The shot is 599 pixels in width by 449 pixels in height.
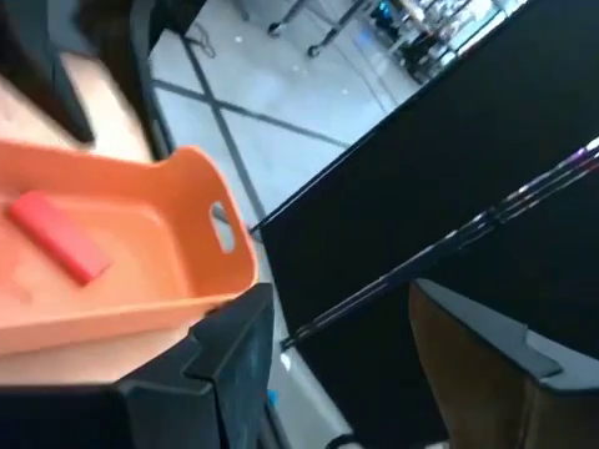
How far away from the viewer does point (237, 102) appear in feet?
7.864

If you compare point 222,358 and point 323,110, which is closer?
point 222,358

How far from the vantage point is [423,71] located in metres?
5.530

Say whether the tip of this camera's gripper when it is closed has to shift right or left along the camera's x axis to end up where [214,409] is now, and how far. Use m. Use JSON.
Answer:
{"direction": "left", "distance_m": 0.025}

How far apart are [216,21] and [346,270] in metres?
2.257

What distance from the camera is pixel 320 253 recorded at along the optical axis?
4.980ft

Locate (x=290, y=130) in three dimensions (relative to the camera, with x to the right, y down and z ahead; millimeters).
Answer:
(-62, -623, 2669)

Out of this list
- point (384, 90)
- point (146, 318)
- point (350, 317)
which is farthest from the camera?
point (384, 90)

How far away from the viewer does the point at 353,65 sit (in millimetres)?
4823

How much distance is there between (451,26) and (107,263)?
19.001 ft

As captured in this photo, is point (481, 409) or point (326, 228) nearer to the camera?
point (481, 409)

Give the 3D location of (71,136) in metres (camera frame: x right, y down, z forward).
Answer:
(-0.119, -0.046, 0.211)

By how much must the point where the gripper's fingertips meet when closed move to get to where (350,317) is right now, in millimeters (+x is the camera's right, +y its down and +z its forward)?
(166, 307, 1304)

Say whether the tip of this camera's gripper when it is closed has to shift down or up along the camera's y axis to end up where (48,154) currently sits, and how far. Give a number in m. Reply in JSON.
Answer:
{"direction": "up", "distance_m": 0.068}

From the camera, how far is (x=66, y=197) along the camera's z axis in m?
0.315

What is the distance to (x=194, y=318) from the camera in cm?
31.6

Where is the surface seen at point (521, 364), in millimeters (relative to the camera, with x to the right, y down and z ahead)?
(35, 22, 62)

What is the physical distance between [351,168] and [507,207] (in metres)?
0.566

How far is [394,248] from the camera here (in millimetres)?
1300

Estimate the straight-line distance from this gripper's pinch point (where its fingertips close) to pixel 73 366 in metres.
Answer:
0.230

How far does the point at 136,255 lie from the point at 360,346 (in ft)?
3.882

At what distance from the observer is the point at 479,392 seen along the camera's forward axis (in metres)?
0.072

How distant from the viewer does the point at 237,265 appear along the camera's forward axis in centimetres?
32.0

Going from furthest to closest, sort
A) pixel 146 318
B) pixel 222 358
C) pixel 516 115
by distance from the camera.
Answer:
pixel 516 115, pixel 146 318, pixel 222 358

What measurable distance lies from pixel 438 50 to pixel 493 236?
16.468 ft

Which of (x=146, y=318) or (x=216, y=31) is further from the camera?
(x=216, y=31)

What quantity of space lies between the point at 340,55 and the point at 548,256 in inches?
163.43
